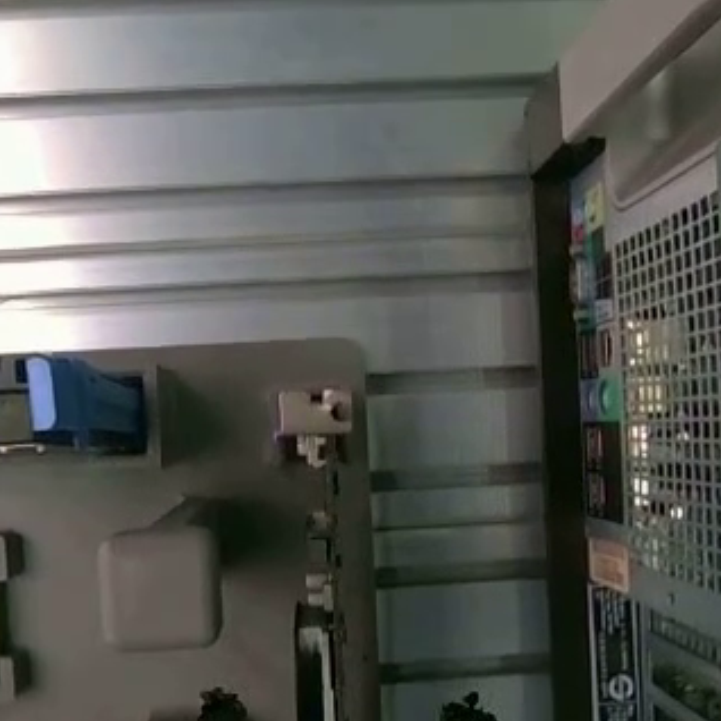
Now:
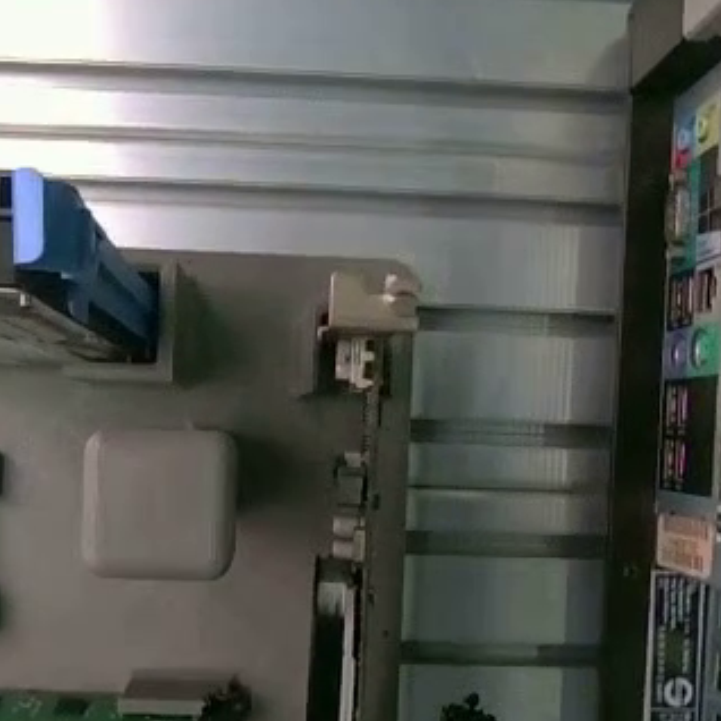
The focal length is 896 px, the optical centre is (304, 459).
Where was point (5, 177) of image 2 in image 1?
[20, 361]
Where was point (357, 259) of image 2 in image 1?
[310, 340]
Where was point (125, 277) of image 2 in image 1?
[115, 395]
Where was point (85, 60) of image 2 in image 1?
[58, 189]
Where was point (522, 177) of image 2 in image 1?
[447, 255]
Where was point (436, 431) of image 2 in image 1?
[393, 480]
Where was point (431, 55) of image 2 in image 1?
[359, 157]
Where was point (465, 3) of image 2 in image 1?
[384, 110]
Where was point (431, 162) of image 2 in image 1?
[367, 249]
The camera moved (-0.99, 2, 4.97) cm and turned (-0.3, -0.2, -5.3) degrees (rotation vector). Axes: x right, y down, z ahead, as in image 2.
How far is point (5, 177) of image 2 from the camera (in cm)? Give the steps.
Same point in image 1: (20, 361)
Lens distortion: small
With the camera's turn undone = (20, 361) rotated by (0.3, 0.2, 5.3) degrees = (34, 331)
Parallax in y = 331 - 177 = 154 px
Pixels from centre = 331 - 459 = -128 px
Depth = (focal length * move down - pixels from centre * move ahead) / parallax = (896 * 2 - (-128) * 4.97) / 154 = (1792 - (-636.16)) / 154 = 2428.16 / 154 = 15.8 cm
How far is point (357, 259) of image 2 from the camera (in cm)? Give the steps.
Same point in image 1: (310, 340)
Lens distortion: small
With the camera's turn undone = (310, 340) rotated by (0.3, 0.2, 5.3) degrees = (324, 336)
Parallax in y = 336 - 259 = 77 px
Pixels from centre = 336 - 459 = -123 px
Depth = (focal length * move down - pixels from centre * move ahead) / parallax = (896 * 2 - (-123) * 4.97) / 77 = (1792 - (-611.31)) / 77 = 2403.31 / 77 = 31.2 cm
